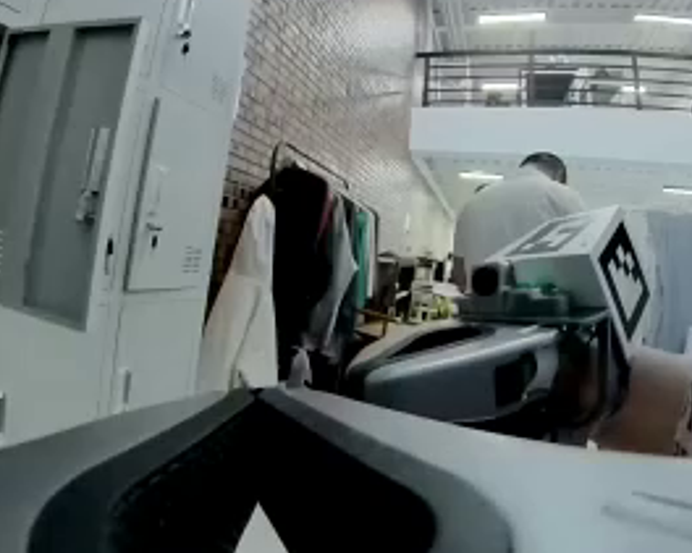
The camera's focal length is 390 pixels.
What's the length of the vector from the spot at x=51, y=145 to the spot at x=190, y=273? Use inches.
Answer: 22.0 in
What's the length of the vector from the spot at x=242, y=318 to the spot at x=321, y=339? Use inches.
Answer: 20.3 in
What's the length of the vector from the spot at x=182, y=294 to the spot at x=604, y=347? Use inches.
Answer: 35.4 in
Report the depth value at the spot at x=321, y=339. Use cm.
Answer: 191.7 cm
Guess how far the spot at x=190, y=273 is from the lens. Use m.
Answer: 0.938 m
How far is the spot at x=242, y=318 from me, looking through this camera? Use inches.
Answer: 59.2 in
